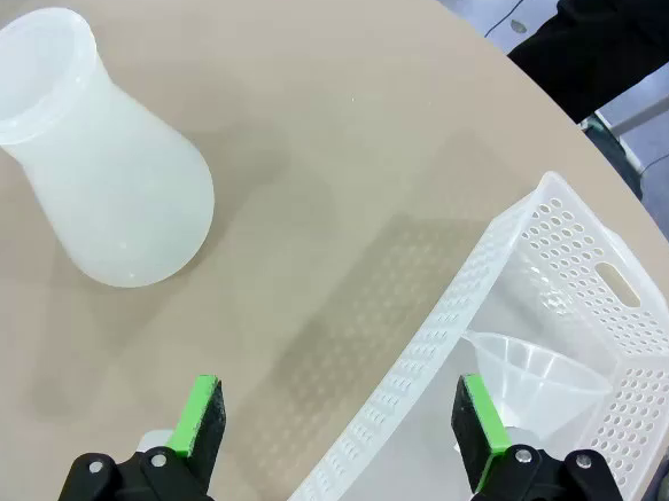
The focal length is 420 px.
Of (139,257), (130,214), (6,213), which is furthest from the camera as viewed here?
(6,213)

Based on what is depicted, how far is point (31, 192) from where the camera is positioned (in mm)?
238

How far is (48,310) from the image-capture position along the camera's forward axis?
0.750 ft

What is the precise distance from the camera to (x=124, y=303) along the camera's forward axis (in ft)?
0.79

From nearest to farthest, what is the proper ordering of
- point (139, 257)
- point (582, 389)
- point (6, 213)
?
point (139, 257)
point (6, 213)
point (582, 389)

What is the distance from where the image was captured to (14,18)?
0.25m

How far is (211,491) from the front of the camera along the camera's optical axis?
229 millimetres

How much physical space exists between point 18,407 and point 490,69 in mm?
458

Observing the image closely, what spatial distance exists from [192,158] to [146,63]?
0.12 m

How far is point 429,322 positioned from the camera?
262 millimetres

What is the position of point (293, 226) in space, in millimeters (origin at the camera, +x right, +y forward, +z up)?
(-27, 269, 16)

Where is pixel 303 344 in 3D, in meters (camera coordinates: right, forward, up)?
(-0.020, 0.258, -0.059)

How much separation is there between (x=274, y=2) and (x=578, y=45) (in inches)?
25.92

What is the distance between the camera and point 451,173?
0.979ft

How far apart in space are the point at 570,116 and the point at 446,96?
2.234 feet

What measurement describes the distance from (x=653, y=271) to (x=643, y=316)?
112 millimetres

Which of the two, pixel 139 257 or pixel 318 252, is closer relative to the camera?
pixel 139 257

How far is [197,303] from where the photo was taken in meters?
0.25

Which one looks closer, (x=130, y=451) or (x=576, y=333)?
(x=130, y=451)

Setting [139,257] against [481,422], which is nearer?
[481,422]

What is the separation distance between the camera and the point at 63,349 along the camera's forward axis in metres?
0.23

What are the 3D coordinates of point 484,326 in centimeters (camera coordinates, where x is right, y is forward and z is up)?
(10.9, 28.4, -5.4)

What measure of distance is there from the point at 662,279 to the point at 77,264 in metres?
0.51
